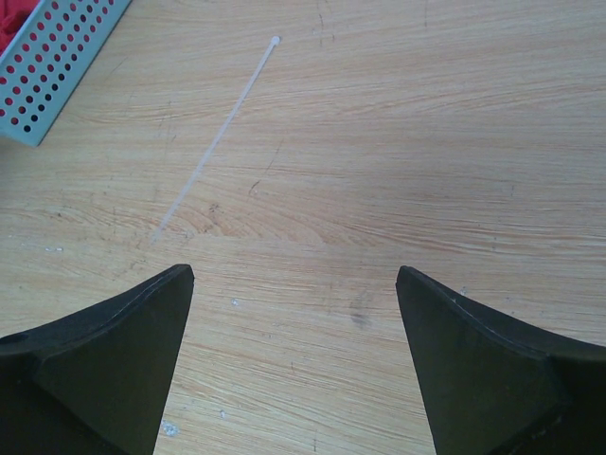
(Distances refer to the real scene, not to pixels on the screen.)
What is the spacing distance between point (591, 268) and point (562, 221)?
36mm

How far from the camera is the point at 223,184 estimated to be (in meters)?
0.34

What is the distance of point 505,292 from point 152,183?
327 millimetres

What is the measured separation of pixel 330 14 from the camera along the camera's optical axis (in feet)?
1.25

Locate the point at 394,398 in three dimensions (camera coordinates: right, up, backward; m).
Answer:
(0.055, -0.115, -0.248)

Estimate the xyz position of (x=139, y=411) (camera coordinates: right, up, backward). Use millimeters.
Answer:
(-48, -51, -101)

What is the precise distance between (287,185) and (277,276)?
0.08 metres

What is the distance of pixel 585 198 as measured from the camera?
0.845 ft

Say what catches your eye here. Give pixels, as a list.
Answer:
- pale zip tie [219, 136]

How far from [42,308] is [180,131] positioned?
22.3 centimetres

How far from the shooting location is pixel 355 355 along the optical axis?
10.38 inches

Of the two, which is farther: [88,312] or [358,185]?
[358,185]

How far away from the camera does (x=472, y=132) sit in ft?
0.97

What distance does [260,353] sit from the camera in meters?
0.28

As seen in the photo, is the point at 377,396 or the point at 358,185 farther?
the point at 358,185

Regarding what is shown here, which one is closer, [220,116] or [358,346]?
[358,346]

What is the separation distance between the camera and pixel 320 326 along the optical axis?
0.28 m

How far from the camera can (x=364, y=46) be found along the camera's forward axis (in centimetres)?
35.5
